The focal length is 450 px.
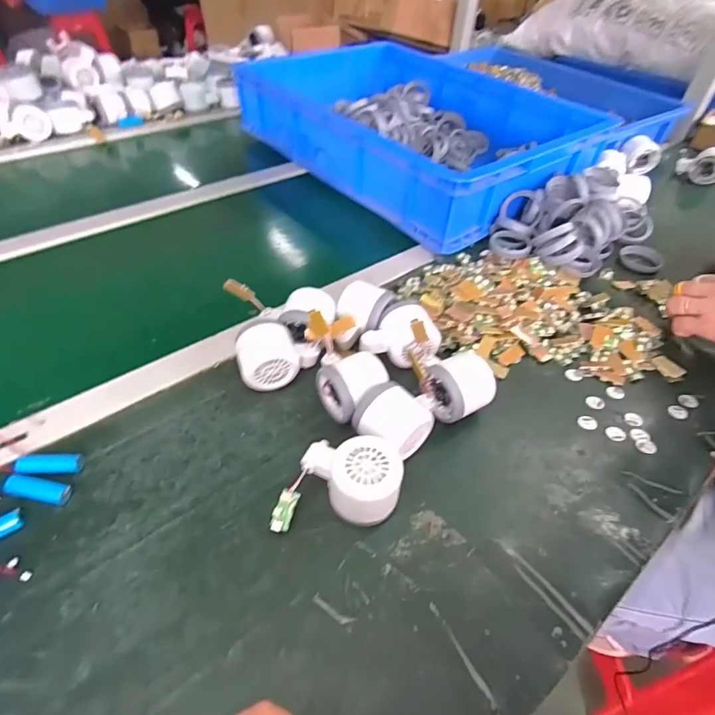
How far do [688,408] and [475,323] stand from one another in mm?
237

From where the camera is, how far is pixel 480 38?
4.649 feet

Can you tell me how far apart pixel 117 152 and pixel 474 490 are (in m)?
0.988

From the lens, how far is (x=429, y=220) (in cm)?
63.4

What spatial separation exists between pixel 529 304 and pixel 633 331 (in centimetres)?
12.5

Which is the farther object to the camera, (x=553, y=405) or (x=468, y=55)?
(x=468, y=55)

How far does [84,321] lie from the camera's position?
738 millimetres

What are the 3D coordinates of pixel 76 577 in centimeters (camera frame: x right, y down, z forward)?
(-21.4, 16.8, 34.1)

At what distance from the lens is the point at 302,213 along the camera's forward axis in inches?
32.51

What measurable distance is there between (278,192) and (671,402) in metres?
0.678

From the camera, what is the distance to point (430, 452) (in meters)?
0.432

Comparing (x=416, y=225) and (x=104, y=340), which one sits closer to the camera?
(x=416, y=225)

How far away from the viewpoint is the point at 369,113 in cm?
80.1

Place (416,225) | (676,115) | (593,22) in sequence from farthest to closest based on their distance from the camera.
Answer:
(593,22), (676,115), (416,225)

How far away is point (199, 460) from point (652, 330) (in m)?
0.532

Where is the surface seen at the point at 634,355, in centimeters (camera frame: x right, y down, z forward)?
(32.3, -0.3, 52.3)

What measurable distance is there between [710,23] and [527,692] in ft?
4.269

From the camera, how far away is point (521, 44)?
47.40 inches

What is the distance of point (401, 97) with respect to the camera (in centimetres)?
92.4

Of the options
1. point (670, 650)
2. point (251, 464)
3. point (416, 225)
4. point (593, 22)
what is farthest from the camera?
point (593, 22)

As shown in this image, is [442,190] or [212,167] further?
[212,167]

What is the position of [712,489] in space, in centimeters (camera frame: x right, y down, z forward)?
(46.8, 17.4, 59.0)

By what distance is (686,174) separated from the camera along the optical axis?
2.852ft
